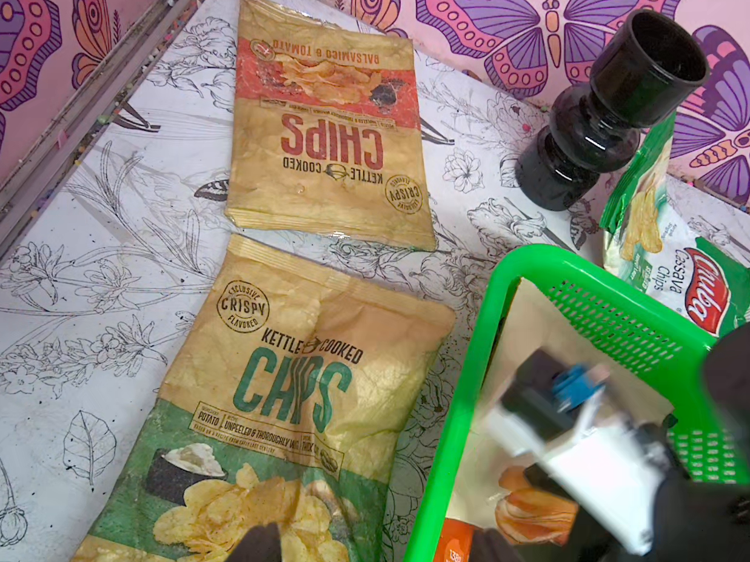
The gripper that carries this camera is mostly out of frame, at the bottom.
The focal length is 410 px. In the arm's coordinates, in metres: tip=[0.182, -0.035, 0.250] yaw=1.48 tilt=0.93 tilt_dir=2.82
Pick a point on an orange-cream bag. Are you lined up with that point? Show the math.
Orange-cream bag: pixel (325, 161)
Going straight down, the gripper lands at: (283, 528)
Error right in the picture ≈ 0.011 m
Error up in the picture ≈ 0.319 m
Picture right, in the arm's axes = (cos(yaw), sin(yaw)) = (cos(1.48), sin(1.48)) = (0.091, 0.996)
Picture up, in the arm's axes = (-sin(yaw), cos(yaw)) = (-0.996, 0.091)
Move = error right · picture right + error up · picture up = 0.011 · (0.091, 0.996) + 0.319 · (-0.996, 0.091) = (-0.317, 0.040) m
New position = tip + move = (0.182, -0.035) + (-0.317, 0.040) = (-0.135, 0.005) m
Distance to move = √((-0.317)² + 0.040²) = 0.320 m
Lined up (within 0.02 m)? 0.320 ≥ 0.02, so no
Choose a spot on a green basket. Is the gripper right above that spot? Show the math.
Green basket: pixel (629, 324)
Going straight down, the gripper lands at: (283, 528)
Error right in the picture ≈ 0.280 m
Error up in the picture ≈ 0.153 m
Picture right, in the arm's axes = (cos(yaw), sin(yaw)) = (cos(1.48), sin(1.48)) = (0.091, 0.996)
Picture up, in the arm's axes = (-sin(yaw), cos(yaw)) = (-0.996, 0.091)
Move = error right · picture right + error up · picture up = 0.280 · (0.091, 0.996) + 0.153 · (-0.996, 0.091) = (-0.127, 0.293) m
New position = tip + move = (0.182, -0.035) + (-0.127, 0.293) = (0.055, 0.258) m
Distance to move = √((-0.127)² + 0.293²) = 0.319 m
Lined up (within 0.02 m)? 0.319 ≥ 0.02, so no
